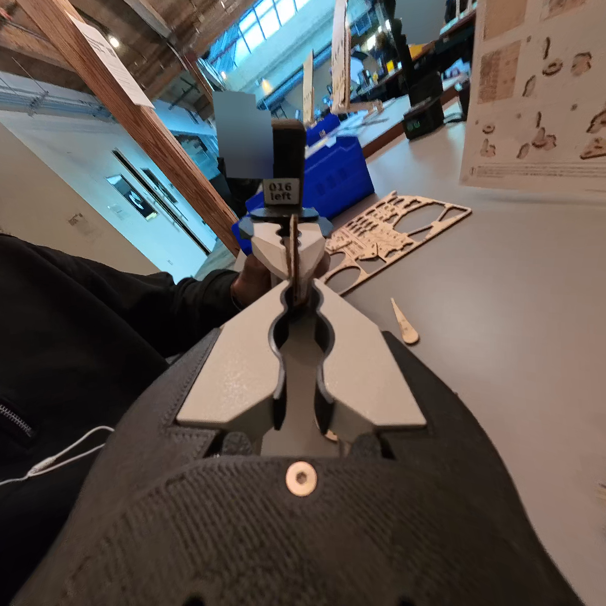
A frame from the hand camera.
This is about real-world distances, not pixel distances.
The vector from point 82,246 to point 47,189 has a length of 73 centimeters.
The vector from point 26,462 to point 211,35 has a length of 681 centimeters.
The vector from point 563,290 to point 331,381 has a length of 19 centimeters.
